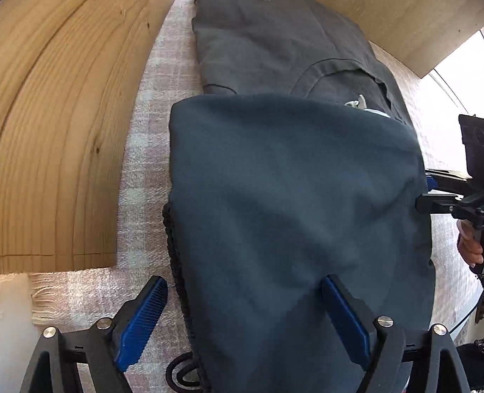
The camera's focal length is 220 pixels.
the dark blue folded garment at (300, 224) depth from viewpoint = 10.5cm.
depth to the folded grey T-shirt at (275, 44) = 16.1cm.
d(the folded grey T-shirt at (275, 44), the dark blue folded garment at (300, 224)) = 16.3cm.
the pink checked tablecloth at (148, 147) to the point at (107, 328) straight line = 11.6cm.
